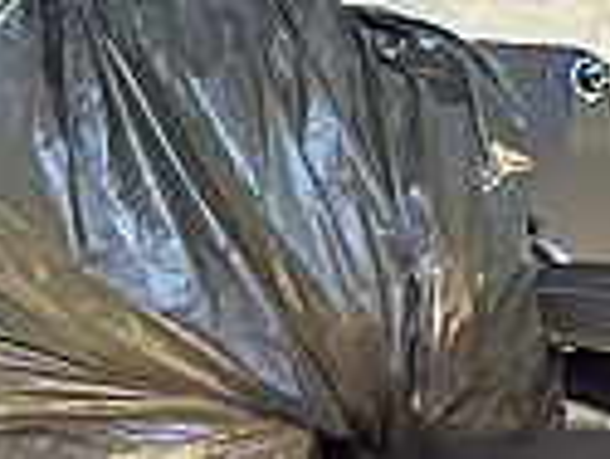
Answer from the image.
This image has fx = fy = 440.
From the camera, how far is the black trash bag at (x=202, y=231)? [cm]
Approximately 13.5cm.

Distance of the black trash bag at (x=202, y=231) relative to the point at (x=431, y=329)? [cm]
Approximately 7.5cm.

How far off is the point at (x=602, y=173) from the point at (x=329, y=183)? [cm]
Approximately 58.1cm.

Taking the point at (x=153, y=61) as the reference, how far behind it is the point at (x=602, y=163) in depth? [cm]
Approximately 43.7cm.

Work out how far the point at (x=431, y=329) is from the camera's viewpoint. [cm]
Approximately 13.3cm.

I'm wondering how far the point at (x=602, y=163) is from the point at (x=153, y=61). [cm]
Approximately 61.2cm.

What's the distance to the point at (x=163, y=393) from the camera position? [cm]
Approximately 13.6cm.

